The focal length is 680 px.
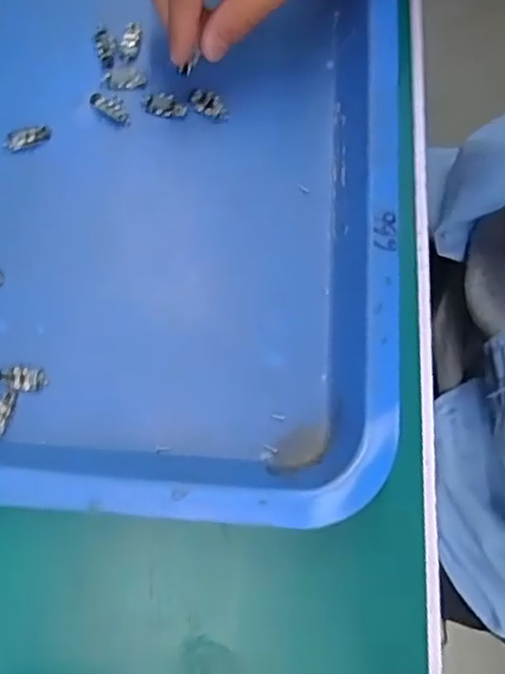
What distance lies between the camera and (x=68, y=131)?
367 millimetres

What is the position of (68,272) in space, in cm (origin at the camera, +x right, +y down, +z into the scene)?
(-10.3, -3.7, 36.4)

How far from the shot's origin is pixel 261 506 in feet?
1.07

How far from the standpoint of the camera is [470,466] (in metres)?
0.49

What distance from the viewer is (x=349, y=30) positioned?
15.45 inches

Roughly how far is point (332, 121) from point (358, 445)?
0.19 meters

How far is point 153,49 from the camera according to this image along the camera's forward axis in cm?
37.9

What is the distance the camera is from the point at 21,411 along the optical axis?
349mm

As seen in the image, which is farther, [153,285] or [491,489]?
[491,489]

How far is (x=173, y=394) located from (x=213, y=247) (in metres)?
0.09

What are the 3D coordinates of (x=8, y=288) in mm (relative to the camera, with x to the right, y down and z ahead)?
(-133, -27, 355)

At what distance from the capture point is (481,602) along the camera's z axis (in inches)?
21.59

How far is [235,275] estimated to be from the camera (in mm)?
382

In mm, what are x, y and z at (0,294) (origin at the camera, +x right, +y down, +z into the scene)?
(-137, -24, 353)

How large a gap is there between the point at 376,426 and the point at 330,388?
0.04 metres

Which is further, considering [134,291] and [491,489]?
[491,489]

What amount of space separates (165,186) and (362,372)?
0.15m

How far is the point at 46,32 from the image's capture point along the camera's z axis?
1.260ft

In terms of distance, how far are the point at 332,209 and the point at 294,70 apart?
0.291 ft

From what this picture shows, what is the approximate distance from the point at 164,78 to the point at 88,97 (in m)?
0.05
